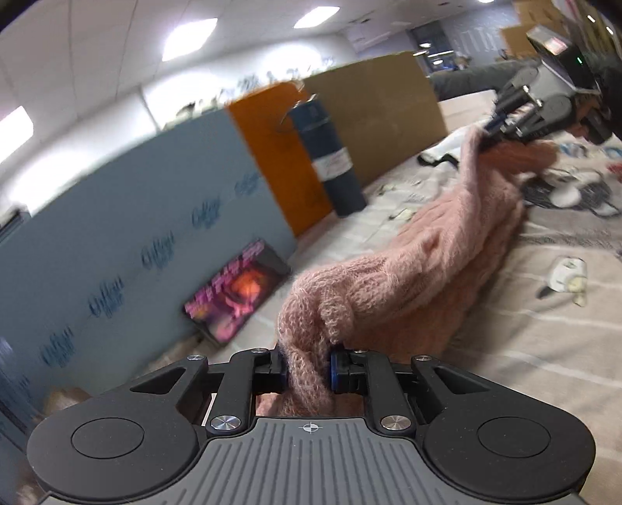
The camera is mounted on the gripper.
the blue-grey foam panel @ (117, 253) depth:
0.9 feet
range to the striped bedsheet @ (544, 350):
0.5 feet
the spot at (247, 46) distance from viewpoint:
11.4 feet
